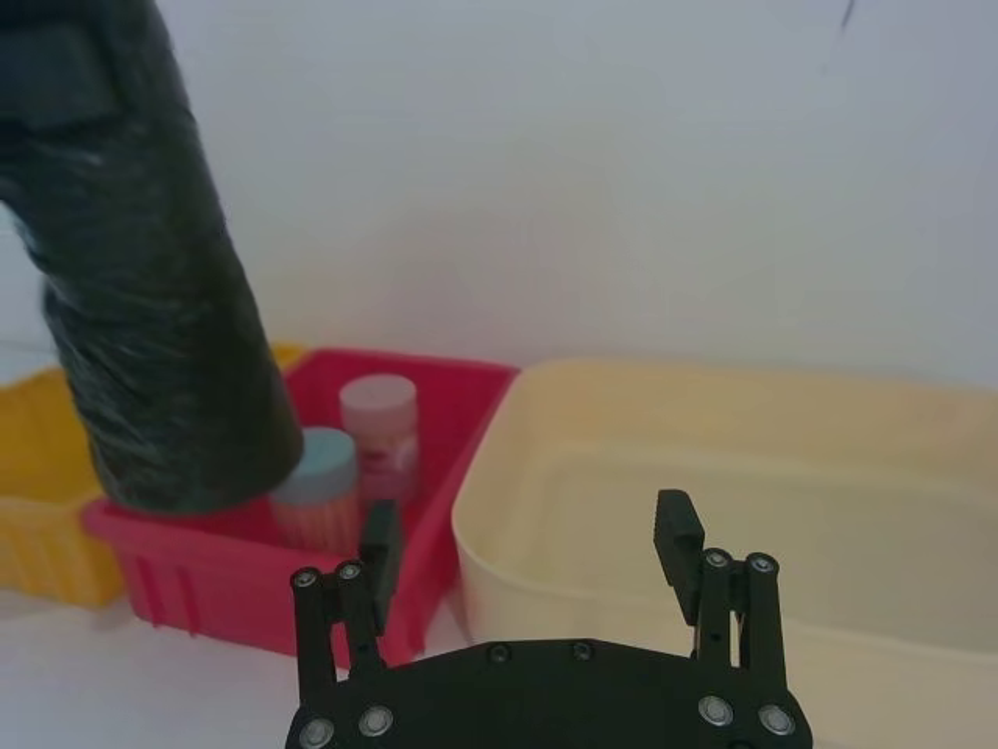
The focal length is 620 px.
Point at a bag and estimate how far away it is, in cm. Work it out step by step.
Pixel: (158, 298)
Endpoints: (44, 277), (223, 218)
Apparent span = √((223 - 44)² + (277 - 218)²) = 188 px
Physical span ≈ 4.5 cm
Depth = focal length · physical span / apparent span = 620 · 4.5 / 188 = 14.8 cm
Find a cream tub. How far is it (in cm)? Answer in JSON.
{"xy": [733, 470], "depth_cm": 46.1}
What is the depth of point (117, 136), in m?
0.135
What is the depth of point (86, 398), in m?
0.168
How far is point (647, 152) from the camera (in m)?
0.468
